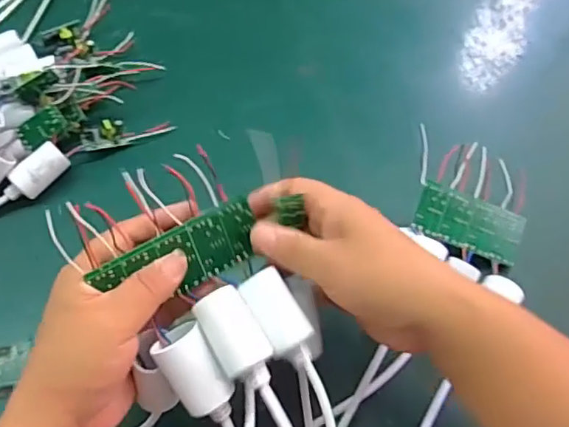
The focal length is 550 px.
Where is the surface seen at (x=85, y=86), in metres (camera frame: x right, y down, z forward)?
(-0.168, -0.107, 0.456)

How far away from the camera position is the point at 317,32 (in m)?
0.527

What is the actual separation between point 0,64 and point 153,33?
0.140 meters

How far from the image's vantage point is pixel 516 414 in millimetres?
280

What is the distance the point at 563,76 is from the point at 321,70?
0.697 feet

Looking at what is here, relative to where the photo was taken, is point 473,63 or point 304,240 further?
point 473,63

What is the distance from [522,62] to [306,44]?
19.5 centimetres

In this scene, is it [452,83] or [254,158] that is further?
[452,83]

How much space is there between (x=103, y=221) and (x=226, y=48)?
0.279 metres

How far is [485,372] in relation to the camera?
28.4cm

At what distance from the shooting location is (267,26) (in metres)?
0.522

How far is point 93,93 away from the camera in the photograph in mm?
458

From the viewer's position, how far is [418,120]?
1.580 feet

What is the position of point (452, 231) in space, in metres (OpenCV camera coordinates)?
(0.120, 0.013, 0.406)

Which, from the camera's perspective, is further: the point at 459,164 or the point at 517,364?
the point at 459,164

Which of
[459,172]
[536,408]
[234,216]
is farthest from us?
[459,172]

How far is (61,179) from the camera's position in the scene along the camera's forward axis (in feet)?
1.431

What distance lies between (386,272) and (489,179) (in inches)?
6.67

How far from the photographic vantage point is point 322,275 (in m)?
0.305

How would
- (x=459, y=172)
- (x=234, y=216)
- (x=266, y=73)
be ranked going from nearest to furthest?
(x=234, y=216), (x=459, y=172), (x=266, y=73)

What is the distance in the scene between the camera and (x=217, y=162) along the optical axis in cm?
45.0

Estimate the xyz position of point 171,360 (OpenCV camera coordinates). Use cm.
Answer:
(-6.0, 7.8, 28.9)

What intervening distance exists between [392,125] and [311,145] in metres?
0.072
